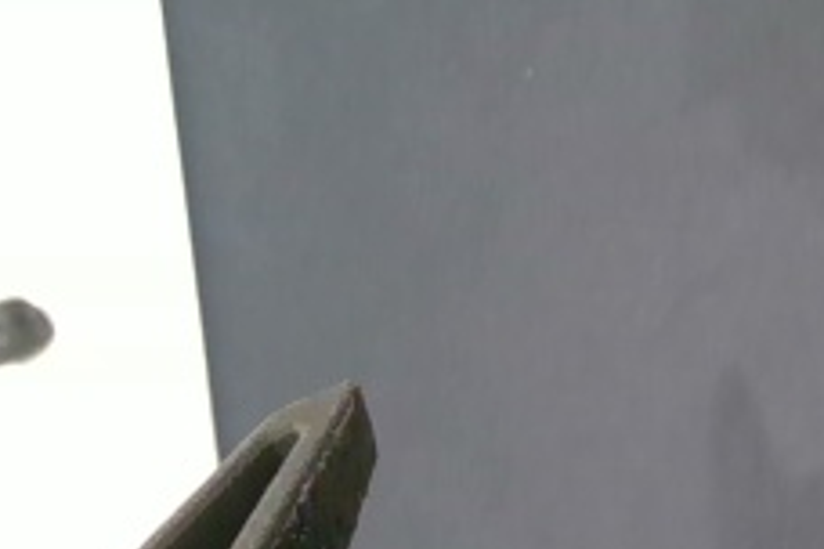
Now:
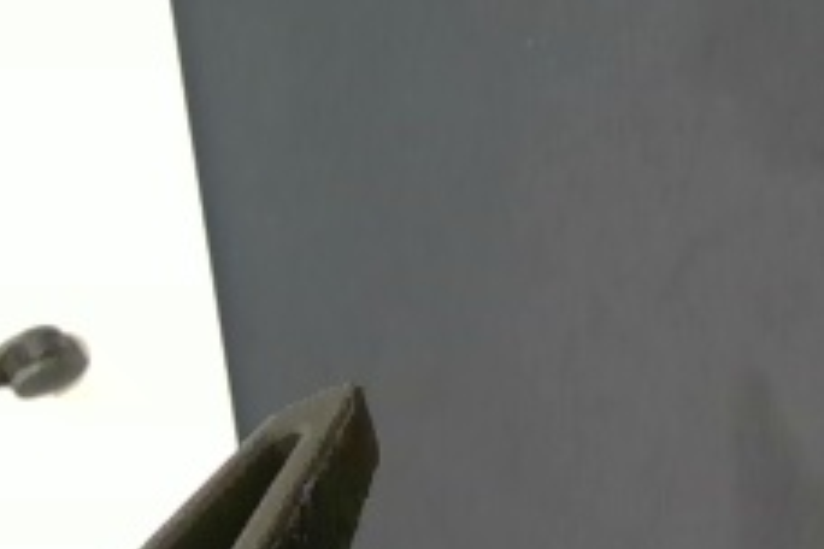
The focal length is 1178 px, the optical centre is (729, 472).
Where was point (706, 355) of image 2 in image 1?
[684, 346]
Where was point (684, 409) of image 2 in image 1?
[661, 400]
